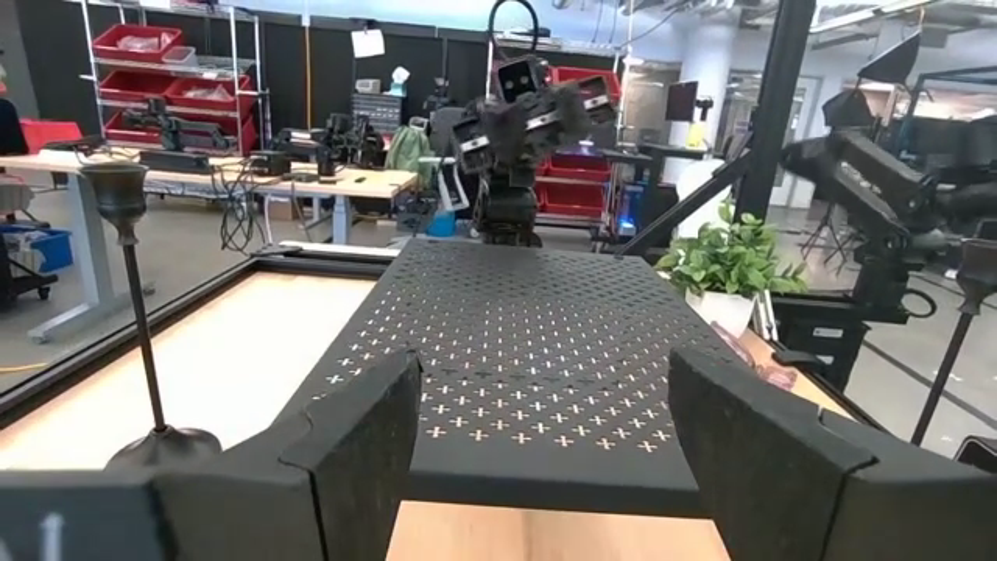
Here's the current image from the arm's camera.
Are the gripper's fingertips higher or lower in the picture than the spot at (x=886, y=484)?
Higher.
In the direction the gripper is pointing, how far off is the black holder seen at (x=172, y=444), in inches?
About 7.2 inches.
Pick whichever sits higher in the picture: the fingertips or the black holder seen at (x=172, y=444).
The fingertips.
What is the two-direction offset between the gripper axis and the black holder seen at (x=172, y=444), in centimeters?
Left: 23.5 centimeters; down: 16.2 centimeters.
